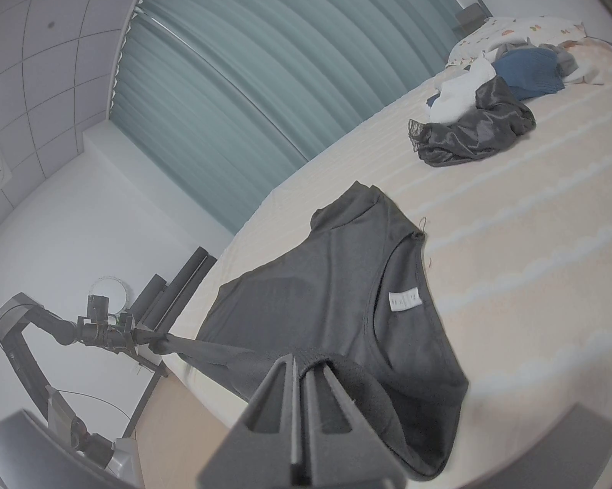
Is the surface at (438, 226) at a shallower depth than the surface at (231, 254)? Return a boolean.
True
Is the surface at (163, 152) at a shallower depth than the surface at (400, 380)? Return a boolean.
False
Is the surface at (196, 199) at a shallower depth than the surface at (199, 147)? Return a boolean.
False
